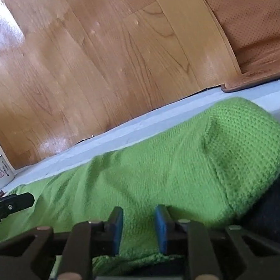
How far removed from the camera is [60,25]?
0.458 metres

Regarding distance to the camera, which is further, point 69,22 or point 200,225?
point 69,22

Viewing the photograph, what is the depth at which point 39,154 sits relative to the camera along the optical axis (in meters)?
0.654

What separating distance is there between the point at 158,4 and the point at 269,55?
0.226 metres

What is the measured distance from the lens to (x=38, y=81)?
542 millimetres

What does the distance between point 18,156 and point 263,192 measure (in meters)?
0.746

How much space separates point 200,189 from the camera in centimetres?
12.1

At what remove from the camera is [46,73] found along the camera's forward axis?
1.725 feet

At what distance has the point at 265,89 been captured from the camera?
0.311 meters

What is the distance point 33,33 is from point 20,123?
26.8 centimetres

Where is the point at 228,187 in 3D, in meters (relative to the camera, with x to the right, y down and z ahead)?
(0.044, 0.023, 0.109)

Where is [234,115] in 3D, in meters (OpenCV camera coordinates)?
(0.060, -0.016, 0.139)

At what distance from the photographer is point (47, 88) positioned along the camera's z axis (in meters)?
0.545

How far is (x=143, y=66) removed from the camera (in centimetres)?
45.9

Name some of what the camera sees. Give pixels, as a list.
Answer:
- sock [159, 168]

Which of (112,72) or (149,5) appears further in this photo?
(112,72)

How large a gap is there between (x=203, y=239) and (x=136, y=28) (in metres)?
0.435

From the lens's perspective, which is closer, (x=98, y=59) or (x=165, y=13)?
(x=165, y=13)
